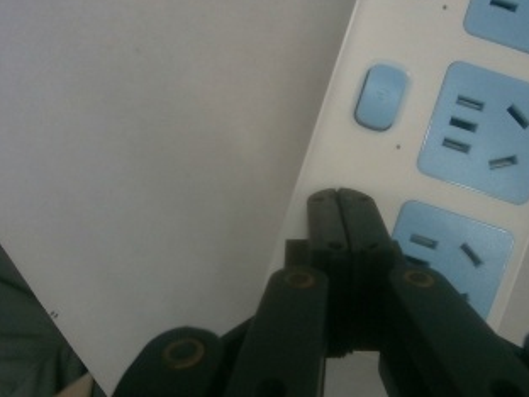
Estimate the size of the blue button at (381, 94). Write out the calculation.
True size ≈ 1.8 cm
Endpoints: (371, 128), (390, 67)
Size in the image = √((390 − 371)² + (128 − 67)²) = 64 px
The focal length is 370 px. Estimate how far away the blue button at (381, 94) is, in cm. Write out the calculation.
Depth = focal length × true size ÷ size in the image = 370 × 1.8 ÷ 64 = 10.4 cm
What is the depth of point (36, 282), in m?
0.14
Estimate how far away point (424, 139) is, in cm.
10.6
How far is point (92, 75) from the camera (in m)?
0.14
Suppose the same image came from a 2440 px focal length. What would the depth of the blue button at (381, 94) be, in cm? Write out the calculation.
Depth = focal length × true size ÷ size in the image = 2440 × 1.8 ÷ 64 = 68.6 cm
